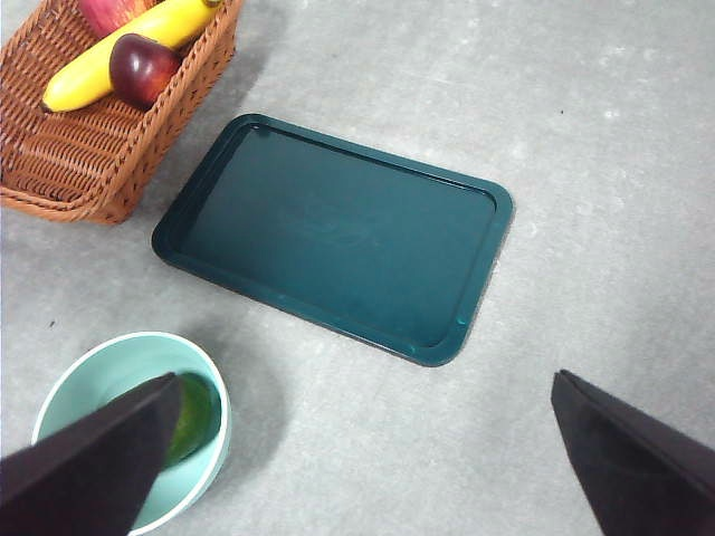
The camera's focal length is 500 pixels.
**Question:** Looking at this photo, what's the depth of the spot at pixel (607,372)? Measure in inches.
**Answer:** 13.7 inches

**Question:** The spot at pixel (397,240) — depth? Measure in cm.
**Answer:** 40.6 centimetres

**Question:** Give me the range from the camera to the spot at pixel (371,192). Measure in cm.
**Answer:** 42.9 centimetres

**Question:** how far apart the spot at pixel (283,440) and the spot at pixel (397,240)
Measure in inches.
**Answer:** 6.8 inches

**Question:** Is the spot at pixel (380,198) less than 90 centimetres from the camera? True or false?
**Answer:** True

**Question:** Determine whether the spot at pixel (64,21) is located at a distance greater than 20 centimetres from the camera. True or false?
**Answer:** True

